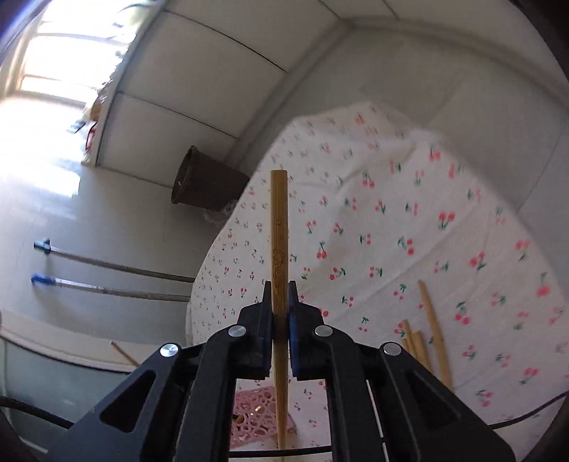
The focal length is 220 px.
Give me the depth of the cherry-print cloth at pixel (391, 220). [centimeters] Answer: approximately 18.0cm
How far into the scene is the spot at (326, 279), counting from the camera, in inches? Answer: approximately 8.5in
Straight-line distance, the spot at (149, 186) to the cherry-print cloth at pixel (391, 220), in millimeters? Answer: approximately 1122mm
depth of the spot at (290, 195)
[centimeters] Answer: approximately 28.8cm
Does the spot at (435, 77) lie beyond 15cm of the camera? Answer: yes
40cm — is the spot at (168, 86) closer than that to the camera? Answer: no
